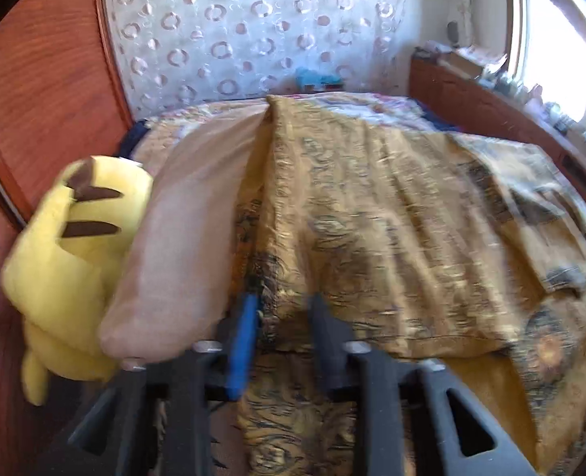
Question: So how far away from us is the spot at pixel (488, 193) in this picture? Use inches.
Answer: Estimated at 7.0 inches.

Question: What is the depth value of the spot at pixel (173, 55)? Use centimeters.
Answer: 121.0 centimeters or so.

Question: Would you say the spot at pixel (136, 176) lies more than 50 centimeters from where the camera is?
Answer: No

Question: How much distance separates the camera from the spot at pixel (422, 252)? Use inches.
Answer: Around 5.5 inches.

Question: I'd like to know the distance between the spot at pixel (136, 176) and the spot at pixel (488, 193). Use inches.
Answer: ~18.1 inches

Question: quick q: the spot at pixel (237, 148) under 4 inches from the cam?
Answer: No

